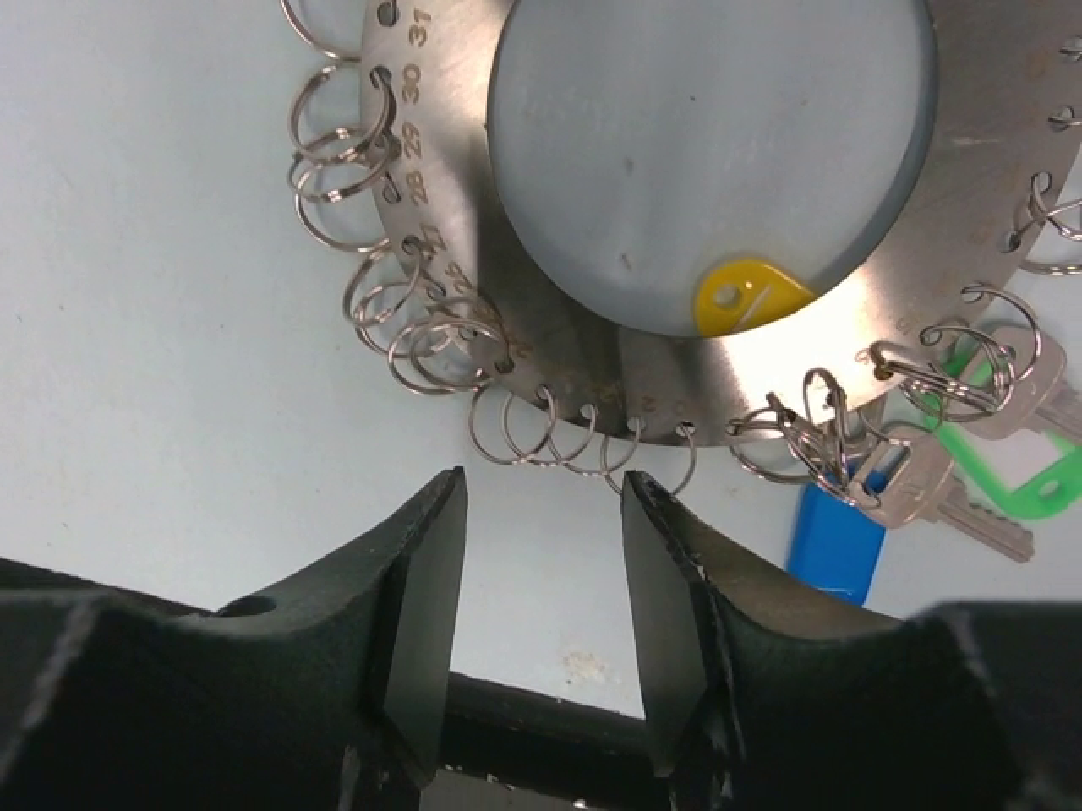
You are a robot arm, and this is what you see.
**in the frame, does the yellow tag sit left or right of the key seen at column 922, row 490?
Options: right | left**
left

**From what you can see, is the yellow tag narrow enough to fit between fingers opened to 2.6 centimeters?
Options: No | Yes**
Yes

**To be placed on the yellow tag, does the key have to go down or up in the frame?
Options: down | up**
up

